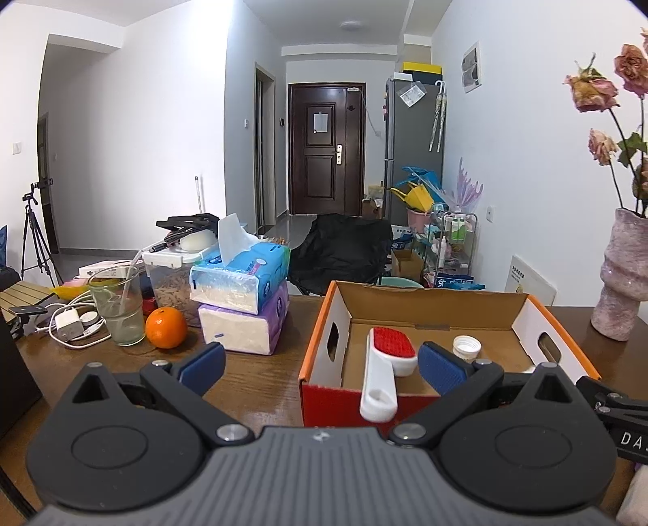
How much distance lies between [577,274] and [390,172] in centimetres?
219.3

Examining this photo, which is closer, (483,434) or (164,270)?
(483,434)

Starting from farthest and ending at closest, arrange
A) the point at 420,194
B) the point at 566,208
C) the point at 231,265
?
the point at 420,194 > the point at 566,208 > the point at 231,265

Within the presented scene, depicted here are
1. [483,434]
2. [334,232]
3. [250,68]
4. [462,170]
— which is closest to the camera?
[483,434]

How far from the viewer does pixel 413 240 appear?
2.584 metres

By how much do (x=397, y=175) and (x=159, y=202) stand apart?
2313mm

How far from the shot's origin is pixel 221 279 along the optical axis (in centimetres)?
36.5

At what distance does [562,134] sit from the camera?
2.700 ft

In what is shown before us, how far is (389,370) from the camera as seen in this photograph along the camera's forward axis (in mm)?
267

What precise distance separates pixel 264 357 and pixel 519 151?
5.024 feet

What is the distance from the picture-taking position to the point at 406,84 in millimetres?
2424

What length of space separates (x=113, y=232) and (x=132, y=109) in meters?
1.361

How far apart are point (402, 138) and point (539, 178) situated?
1808 mm

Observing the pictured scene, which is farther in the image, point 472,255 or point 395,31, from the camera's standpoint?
point 395,31

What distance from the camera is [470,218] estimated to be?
1.790 metres

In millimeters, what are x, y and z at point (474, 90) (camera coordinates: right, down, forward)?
(1080, -1279, 1687)

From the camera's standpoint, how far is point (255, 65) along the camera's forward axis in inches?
110.83

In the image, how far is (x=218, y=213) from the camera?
8.563 ft

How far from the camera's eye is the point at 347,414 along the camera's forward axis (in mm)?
255

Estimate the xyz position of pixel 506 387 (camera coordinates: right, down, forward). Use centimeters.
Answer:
(5.9, 3.8, 7.9)

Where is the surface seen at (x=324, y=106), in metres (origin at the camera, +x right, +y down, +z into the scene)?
(0.019, -2.483, 4.124)

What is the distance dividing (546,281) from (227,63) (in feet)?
9.363
